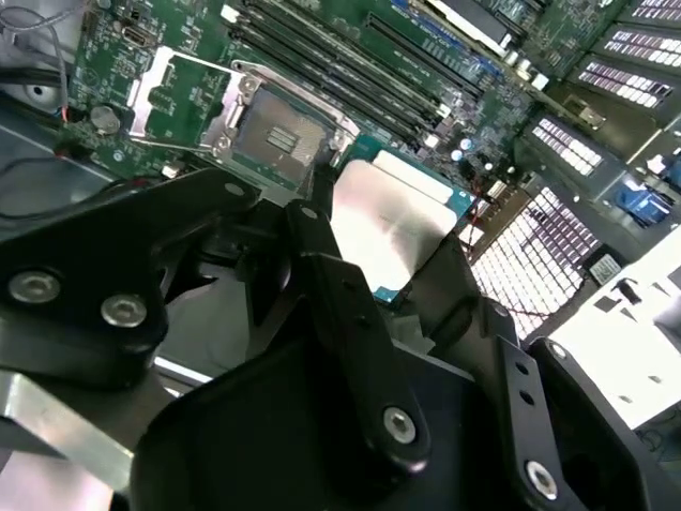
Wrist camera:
What's the length of the vector from the spot at pixel [633, 195] to the cpu near [388, 225]?
Answer:
13.9 centimeters
Report the depth value at the spot at pixel [623, 337].
Answer:
43.5 centimeters
If you measured straight from the spot at pixel [581, 375] to the spot at pixel [161, 18] with a ruler, what would you get?
Answer:
29.8 centimeters
